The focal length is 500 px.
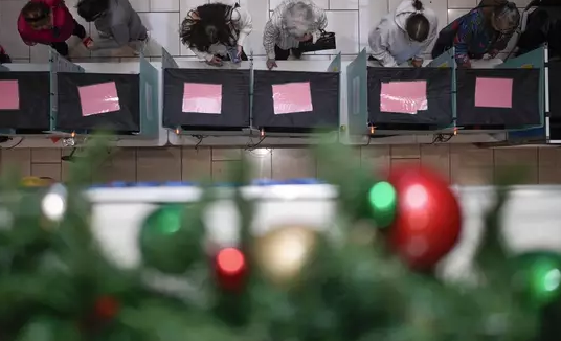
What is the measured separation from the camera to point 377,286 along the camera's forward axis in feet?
1.59

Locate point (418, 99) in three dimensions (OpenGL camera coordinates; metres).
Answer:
(0.80, 0.41, -2.91)

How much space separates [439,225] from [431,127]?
2724 mm

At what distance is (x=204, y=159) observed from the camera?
4237 millimetres

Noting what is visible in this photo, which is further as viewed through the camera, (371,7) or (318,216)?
(371,7)

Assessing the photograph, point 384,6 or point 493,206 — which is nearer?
point 493,206

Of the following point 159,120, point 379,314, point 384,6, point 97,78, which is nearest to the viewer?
point 379,314

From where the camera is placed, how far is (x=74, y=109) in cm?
281

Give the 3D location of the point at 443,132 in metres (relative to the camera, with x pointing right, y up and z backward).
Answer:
(1.06, 0.25, -3.29)

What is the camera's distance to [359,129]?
3.15m

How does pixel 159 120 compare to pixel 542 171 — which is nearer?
pixel 159 120

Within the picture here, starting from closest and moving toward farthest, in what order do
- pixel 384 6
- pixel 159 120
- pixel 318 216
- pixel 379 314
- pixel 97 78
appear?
pixel 379 314 → pixel 318 216 → pixel 97 78 → pixel 159 120 → pixel 384 6

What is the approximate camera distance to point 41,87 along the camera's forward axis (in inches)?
111

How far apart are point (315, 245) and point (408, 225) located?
12 centimetres

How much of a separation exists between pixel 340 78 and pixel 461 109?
0.74 metres

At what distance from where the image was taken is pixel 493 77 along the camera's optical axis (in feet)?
9.70

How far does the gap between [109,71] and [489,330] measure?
3.21 m

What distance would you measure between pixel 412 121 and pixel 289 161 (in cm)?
150

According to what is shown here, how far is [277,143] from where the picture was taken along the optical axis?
3857 mm

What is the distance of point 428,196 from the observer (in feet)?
1.88

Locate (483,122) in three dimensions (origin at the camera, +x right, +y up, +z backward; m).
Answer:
(1.19, 0.28, -2.97)

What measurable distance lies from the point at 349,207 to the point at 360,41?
156 inches

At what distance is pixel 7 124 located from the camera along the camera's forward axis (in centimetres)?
284
